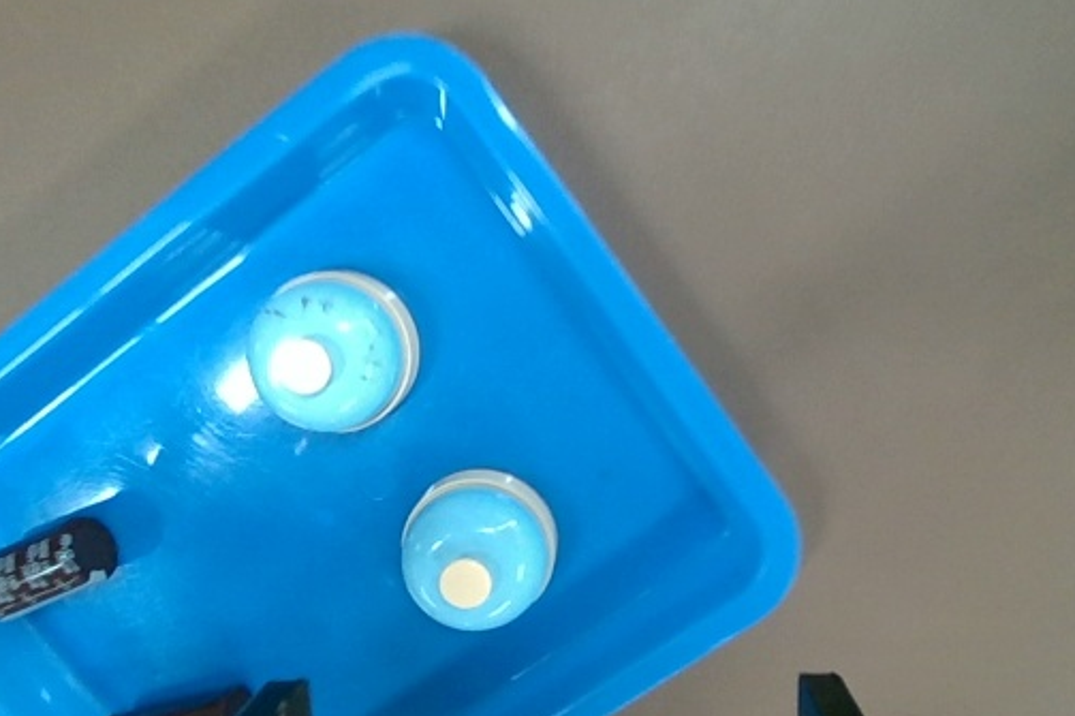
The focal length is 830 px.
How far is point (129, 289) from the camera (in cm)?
31.1
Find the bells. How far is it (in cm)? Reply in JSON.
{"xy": [332, 351], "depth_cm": 30.2}
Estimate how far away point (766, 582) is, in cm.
32.4
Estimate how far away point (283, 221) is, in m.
0.33
